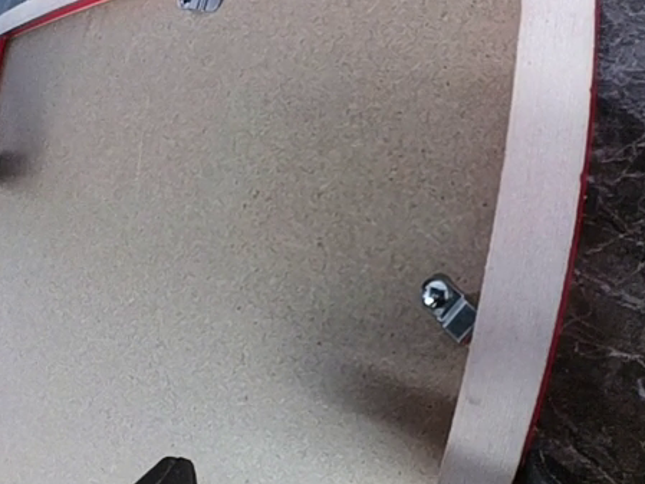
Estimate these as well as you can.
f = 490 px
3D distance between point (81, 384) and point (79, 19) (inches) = 6
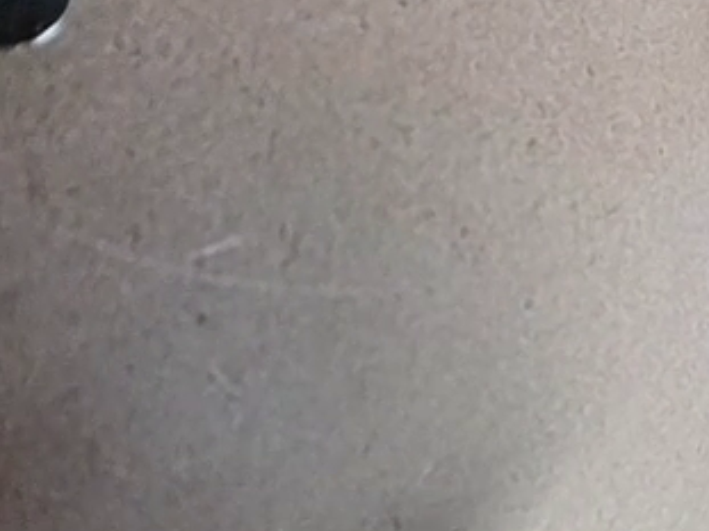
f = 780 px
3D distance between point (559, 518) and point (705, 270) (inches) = 3
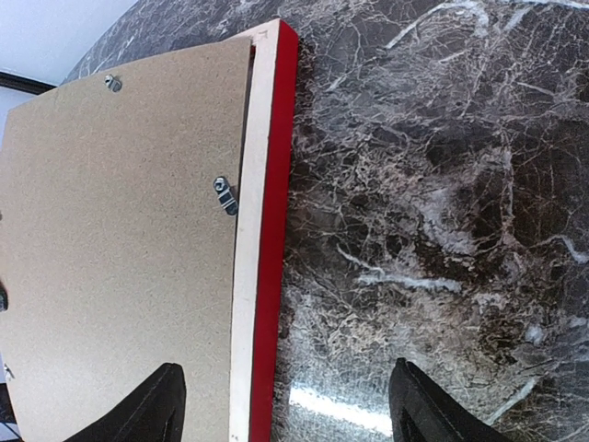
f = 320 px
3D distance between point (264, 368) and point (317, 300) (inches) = 2
